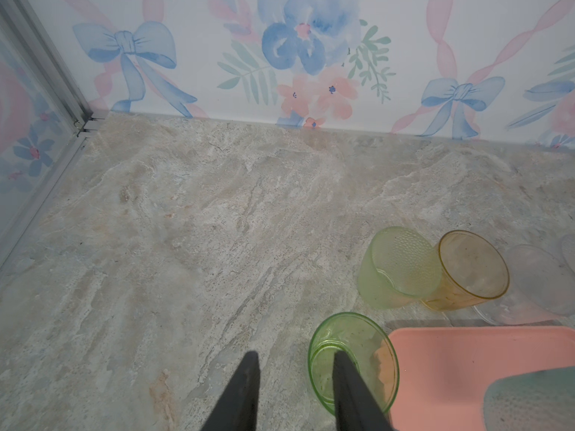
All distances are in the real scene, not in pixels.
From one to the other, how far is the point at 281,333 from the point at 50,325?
24.0 cm

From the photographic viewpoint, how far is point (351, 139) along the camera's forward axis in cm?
46.9

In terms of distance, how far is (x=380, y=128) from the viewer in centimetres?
50.8

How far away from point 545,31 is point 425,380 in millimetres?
516

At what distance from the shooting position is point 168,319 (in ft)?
0.918

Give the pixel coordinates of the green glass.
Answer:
(357,359)

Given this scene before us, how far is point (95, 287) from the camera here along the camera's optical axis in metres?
0.294

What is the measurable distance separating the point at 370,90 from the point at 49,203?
51.8cm

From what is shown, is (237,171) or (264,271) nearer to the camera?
(264,271)

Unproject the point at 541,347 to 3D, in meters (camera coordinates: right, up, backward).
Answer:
(0.303, -0.147, -0.283)

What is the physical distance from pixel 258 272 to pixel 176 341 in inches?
4.29

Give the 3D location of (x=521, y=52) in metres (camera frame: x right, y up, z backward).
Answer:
(0.385, 0.251, -0.401)

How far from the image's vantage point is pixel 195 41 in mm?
400

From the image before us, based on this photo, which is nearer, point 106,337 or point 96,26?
point 106,337

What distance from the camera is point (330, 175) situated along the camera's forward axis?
416 millimetres

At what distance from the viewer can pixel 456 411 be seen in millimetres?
244

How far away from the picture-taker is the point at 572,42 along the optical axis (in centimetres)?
38.9

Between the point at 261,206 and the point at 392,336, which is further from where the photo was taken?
the point at 261,206
